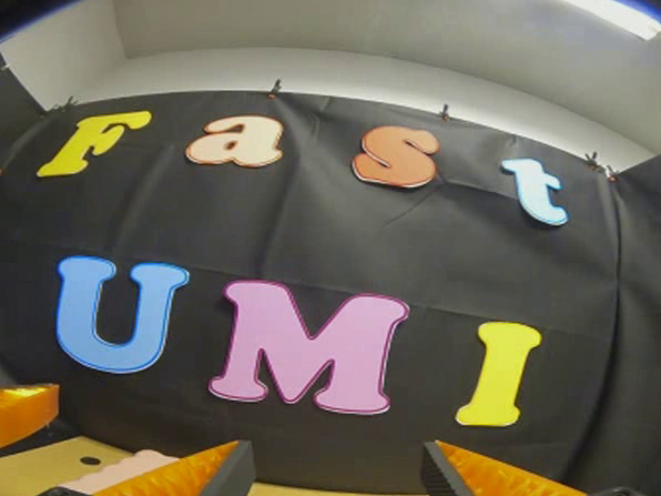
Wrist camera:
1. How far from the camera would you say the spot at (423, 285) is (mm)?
680 mm.
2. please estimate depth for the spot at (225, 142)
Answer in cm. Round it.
77 cm.
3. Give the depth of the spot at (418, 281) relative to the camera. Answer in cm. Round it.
68 cm.
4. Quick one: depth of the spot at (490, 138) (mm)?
820 mm.
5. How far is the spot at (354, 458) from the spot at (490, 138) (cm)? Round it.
100 cm.
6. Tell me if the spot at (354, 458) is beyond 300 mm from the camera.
Yes.
